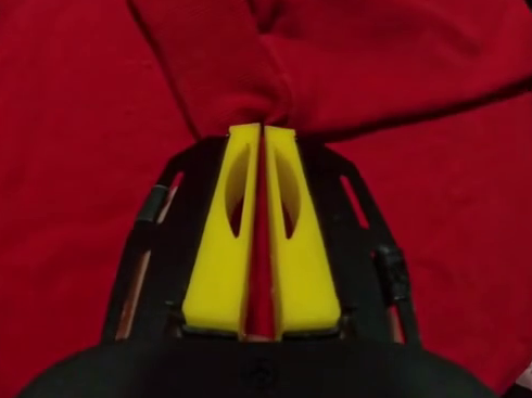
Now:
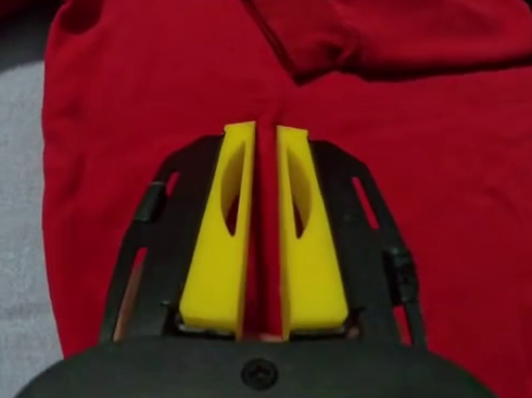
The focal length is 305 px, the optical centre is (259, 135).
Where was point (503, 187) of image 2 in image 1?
[437, 255]
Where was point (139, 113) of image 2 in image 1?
[20, 202]
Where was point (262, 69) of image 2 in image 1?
[161, 140]
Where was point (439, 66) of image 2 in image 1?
[397, 117]
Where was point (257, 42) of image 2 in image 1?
[161, 99]
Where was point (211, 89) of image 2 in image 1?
[97, 170]
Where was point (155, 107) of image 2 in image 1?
[36, 195]
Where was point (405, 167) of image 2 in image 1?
hidden
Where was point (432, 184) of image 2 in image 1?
hidden
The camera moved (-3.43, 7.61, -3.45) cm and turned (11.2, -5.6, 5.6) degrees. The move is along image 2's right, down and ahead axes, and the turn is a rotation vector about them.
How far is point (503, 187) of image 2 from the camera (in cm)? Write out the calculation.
In image 1: (437, 255)
Lens distortion: too large to triangulate
Depth by eye ≈ 21.1 cm
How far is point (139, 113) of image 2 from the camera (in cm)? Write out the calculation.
In image 1: (20, 202)
Lens distortion: too large to triangulate
Depth by eye ≈ 15.1 cm
